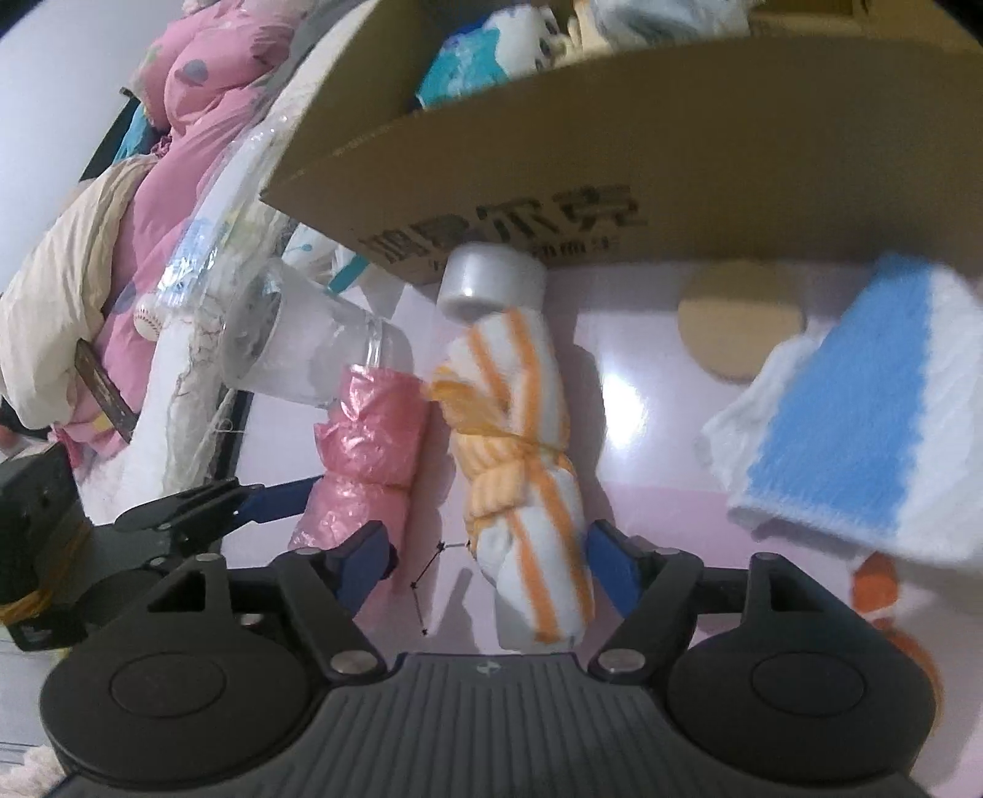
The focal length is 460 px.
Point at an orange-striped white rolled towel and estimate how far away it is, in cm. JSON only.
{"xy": [529, 491], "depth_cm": 15.3}
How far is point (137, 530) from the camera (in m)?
0.18
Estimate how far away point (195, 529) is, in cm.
19.3
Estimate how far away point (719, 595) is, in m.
0.08
